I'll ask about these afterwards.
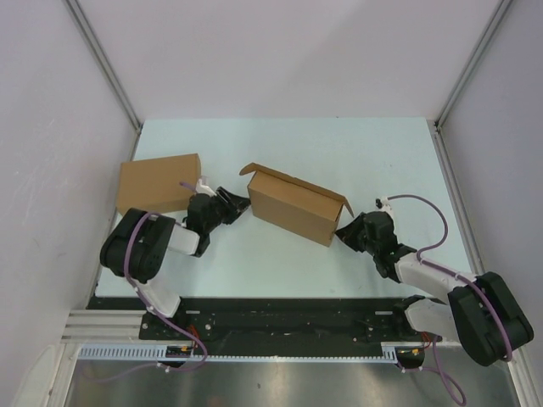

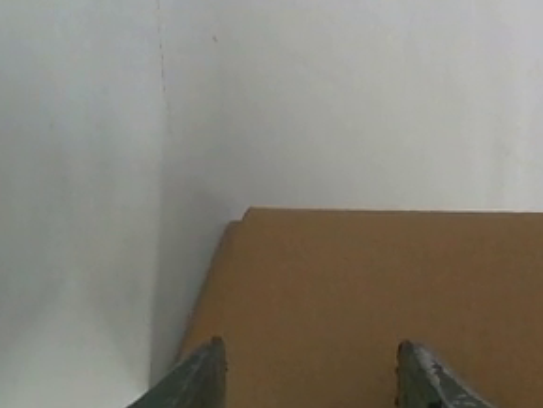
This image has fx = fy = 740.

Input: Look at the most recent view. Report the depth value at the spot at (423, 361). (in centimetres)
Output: I'd estimate 12.4 cm.
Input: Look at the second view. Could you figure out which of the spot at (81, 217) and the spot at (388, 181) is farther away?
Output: The spot at (388, 181).
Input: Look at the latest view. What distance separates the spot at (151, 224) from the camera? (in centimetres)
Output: Approximately 18.3 cm.
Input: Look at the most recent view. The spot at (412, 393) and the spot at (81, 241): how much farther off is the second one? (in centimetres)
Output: It's 4.2 cm farther away.
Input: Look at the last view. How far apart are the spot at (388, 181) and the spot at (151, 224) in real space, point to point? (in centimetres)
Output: Looks like 13.2 cm.
